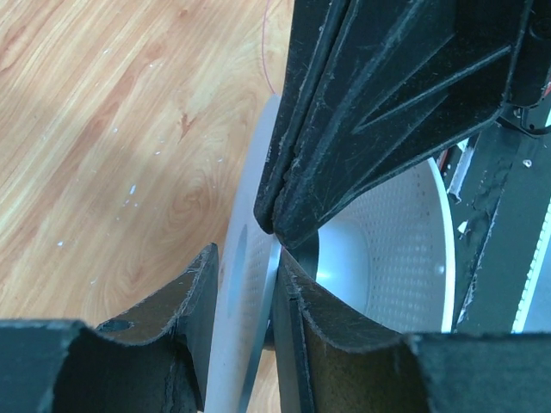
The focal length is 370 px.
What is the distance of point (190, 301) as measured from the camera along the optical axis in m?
0.088

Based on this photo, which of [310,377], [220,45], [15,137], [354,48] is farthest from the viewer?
[220,45]

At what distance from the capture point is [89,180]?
0.295m

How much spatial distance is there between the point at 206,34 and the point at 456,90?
0.940ft

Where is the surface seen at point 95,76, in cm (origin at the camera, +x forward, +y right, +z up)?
(31.3, -15.7, 11.4)

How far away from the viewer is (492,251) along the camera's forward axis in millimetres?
377

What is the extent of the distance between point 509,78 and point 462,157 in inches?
12.14

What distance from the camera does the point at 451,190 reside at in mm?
382

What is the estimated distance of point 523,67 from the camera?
4.31 inches

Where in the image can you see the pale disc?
(241,293)

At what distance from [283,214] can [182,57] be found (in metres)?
0.287

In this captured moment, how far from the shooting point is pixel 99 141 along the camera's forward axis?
0.994ft

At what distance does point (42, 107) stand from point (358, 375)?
13.32 inches

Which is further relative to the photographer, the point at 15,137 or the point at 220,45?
the point at 220,45

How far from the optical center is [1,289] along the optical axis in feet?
0.863

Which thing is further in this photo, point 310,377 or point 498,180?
point 498,180

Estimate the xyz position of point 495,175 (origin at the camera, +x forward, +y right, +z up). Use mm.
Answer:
(397, 224, 31)

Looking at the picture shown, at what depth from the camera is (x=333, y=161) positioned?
0.099 metres
